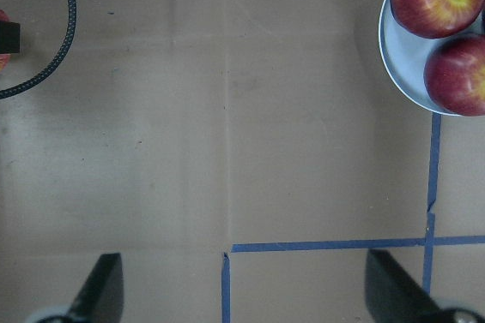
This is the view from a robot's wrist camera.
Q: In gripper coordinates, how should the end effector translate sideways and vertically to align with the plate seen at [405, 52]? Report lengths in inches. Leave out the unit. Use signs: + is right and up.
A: [7.4, 3.9]
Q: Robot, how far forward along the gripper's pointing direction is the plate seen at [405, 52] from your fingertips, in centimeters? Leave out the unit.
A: 27.1
